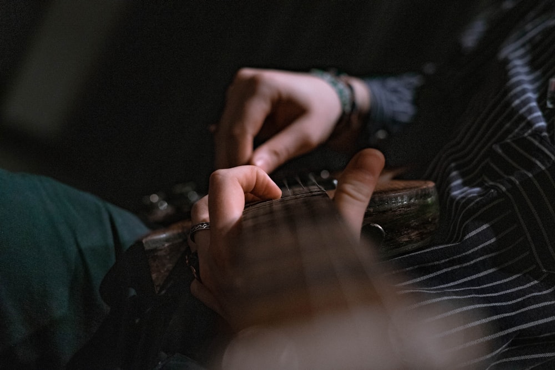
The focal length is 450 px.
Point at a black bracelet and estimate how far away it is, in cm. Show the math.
Pixel: (341, 93)
Opposite edges: (328, 71), (350, 121)
Apparent span = √((350 - 328)² + (121 - 71)²) = 55 px
Physical span ≈ 6.0 cm
Depth = focal length · physical span / apparent span = 450 · 6.0 / 55 = 49.1 cm
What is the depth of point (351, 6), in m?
0.55
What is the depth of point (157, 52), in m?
0.50
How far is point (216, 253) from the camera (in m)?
0.23
